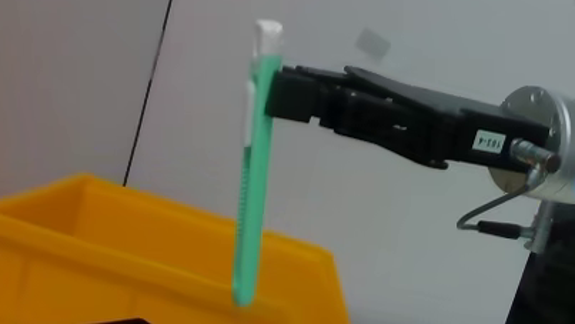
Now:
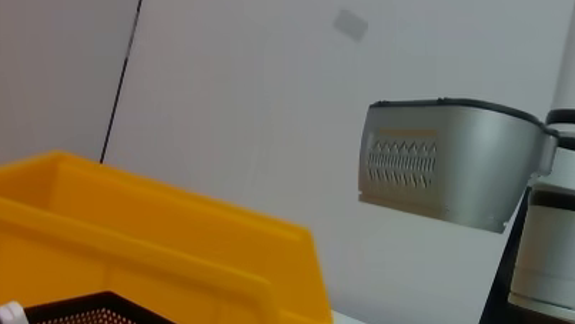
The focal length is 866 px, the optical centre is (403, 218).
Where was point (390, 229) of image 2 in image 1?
[411, 248]
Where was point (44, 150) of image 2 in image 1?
[71, 171]
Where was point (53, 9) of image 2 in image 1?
[80, 33]
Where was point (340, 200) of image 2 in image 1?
[361, 219]
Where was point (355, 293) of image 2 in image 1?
[377, 311]
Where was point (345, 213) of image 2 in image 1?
[367, 232]
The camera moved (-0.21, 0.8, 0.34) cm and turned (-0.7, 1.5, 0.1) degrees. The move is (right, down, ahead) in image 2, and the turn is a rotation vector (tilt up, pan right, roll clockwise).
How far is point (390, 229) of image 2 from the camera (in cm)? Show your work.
Match in image 1: (411, 248)
Lens distortion: small
With the camera's turn undone = (411, 248) rotated by (0.7, -1.5, -0.1) degrees = (388, 237)
Disparity in y = 237 - 229 = 8 px, too small to triangulate
Depth by eye ≈ 83.5 cm
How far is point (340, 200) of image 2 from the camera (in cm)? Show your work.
Match in image 1: (361, 219)
Lens distortion: small
With the camera's turn undone = (361, 219) rotated by (0.7, -1.5, -0.1) degrees = (338, 209)
Disparity in y = 209 - 200 = 9 px, too small to triangulate
Depth by eye ≈ 83.5 cm
